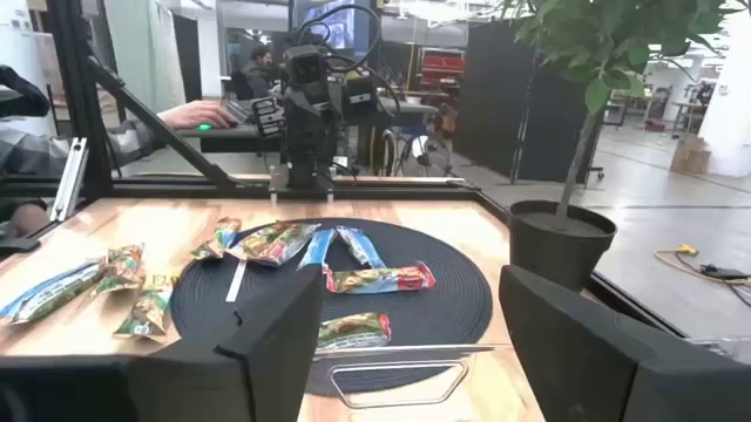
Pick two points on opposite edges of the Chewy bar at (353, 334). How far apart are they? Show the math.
Actual size ~ 2.9 cm
Edges: (352, 315), (354, 348)
Size in the image = sqrt((354 - 352)**2 + (348 - 315)**2) = 33 px
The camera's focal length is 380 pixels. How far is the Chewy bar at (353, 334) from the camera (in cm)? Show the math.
Depth = focal length * actual size / size in the image = 380 * 2.9 / 33 = 33.4 cm
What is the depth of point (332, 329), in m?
0.352
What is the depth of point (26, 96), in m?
0.822
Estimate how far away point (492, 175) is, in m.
4.399
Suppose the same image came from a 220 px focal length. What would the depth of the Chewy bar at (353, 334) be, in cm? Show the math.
Depth = focal length * actual size / size in the image = 220 * 2.9 / 33 = 19.3 cm
